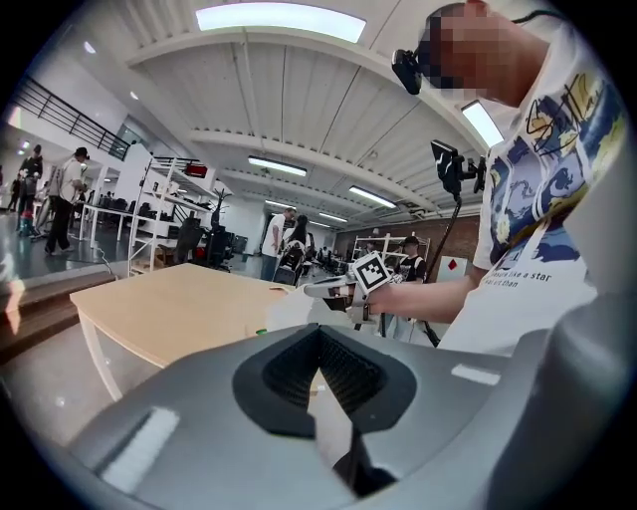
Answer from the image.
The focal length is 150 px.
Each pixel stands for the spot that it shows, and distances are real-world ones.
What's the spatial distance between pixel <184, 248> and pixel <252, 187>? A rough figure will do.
About 3.96 meters
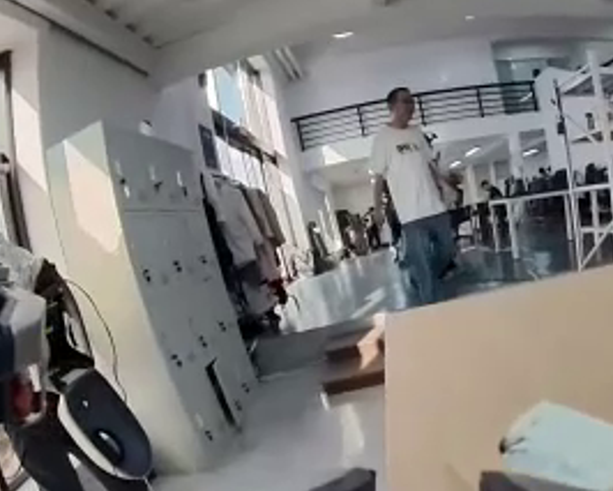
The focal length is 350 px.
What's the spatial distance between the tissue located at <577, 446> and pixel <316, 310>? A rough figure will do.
About 3.42 meters
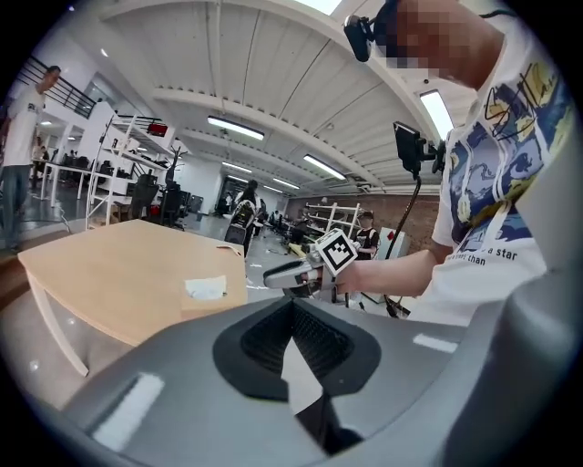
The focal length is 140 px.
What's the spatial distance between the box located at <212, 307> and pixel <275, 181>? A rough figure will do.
About 5.40 meters
